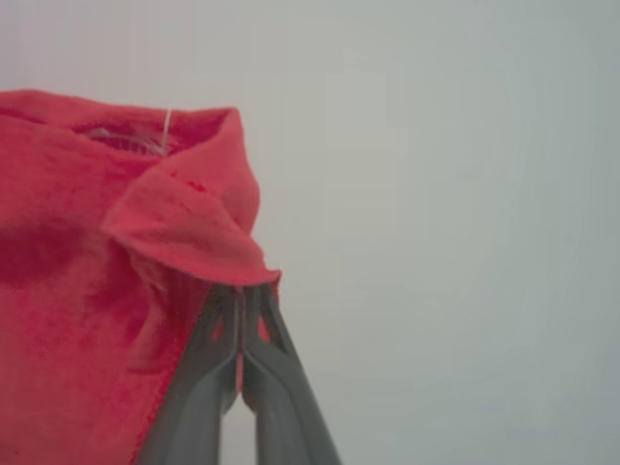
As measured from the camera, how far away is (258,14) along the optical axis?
0.248 metres

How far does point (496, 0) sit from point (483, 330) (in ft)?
0.687

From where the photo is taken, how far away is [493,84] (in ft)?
0.928

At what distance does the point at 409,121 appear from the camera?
10.65 inches

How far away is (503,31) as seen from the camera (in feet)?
0.933

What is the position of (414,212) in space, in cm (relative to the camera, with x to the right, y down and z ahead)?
(6.3, -1.3, 27.2)

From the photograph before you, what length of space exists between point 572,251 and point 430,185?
0.101m

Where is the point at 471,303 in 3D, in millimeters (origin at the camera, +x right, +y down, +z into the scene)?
(97, 43, 280)

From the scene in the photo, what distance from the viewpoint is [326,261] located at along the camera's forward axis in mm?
260

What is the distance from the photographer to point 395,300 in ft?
0.885

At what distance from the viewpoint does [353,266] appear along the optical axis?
0.866ft

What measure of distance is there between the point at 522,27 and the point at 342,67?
0.399 ft

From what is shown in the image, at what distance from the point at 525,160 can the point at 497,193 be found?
0.093 feet

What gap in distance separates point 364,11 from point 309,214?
0.435ft

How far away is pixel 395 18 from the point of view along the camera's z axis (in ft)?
0.882

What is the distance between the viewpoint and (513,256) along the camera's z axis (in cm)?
28.5

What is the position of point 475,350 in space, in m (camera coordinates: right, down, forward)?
(0.099, 0.072, 0.281)
